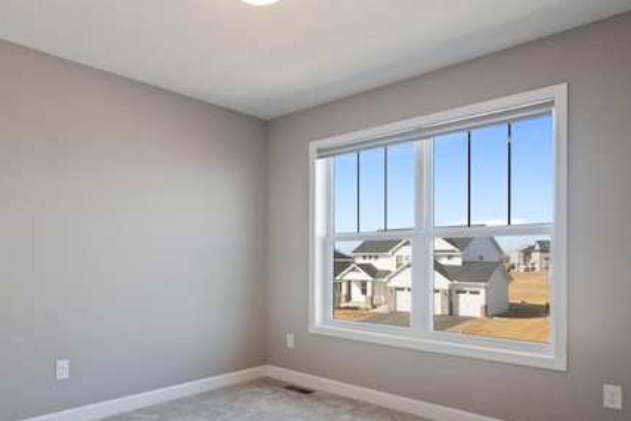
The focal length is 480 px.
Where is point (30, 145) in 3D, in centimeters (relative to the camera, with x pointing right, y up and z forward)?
(-177, 41, 281)

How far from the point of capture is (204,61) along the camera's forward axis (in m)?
3.18

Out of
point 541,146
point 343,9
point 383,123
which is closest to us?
point 343,9

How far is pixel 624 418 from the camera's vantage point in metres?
2.63

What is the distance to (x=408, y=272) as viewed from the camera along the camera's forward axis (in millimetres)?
3659

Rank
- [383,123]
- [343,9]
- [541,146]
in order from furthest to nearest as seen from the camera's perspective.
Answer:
[383,123] → [541,146] → [343,9]

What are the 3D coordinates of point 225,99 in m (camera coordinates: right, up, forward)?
(-0.75, 0.91, 3.95)

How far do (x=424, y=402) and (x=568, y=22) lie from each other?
247 cm

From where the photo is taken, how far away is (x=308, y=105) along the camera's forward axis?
163 inches

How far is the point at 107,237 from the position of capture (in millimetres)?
3182

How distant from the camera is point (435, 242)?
11.7 ft

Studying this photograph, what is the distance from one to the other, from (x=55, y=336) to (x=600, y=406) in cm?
319

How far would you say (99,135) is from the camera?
3189 mm

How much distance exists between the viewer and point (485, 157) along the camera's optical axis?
3.38 metres

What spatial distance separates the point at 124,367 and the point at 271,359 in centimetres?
146

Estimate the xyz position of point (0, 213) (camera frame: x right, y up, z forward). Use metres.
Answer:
(-1.87, -0.01, 2.64)

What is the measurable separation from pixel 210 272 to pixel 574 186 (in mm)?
2595

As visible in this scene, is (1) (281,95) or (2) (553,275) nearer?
(2) (553,275)

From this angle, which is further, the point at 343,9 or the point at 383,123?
the point at 383,123

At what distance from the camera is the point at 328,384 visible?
3.84 meters

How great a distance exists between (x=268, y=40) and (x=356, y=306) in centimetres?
219

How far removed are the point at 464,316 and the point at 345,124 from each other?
1.72 metres

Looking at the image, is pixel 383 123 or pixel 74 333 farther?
pixel 383 123
